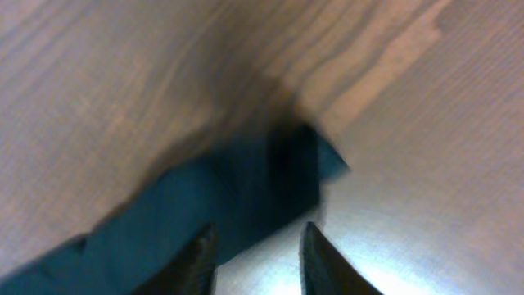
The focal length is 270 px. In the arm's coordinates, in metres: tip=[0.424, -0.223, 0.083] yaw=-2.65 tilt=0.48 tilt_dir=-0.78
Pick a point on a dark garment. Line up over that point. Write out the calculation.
Dark garment: pixel (244, 188)
Spot straight below the gripper: (279, 200)
Error right in the picture ≈ -0.025 m
Error up in the picture ≈ 0.008 m
Picture right, in the arm's axes = (cos(yaw), sin(yaw)) = (cos(-2.65), sin(-2.65)) = (-0.882, -0.472)
Picture up, in the arm's axes = (-sin(yaw), cos(yaw)) = (0.472, -0.882)
Move = error right × picture right + error up × picture up = -0.025 × (-0.882, -0.472) + 0.008 × (0.472, -0.882) = (0.026, 0.005) m
Target = tip + move = (0.424, -0.223) + (0.026, 0.005) = (0.450, -0.218) m
Distance to move = √(0.026² + 0.005²) = 0.026 m
Already lined up (within 0.02 m)? 0.026 ≥ 0.02, so no
